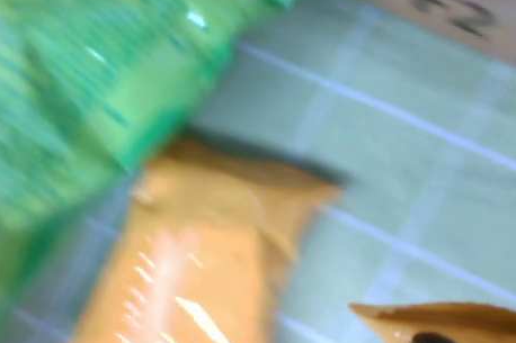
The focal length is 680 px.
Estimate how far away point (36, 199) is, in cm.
18.4
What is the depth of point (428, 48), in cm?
24.0
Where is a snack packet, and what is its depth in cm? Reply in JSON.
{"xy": [176, 323], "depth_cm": 21.6}
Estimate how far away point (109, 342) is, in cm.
22.2
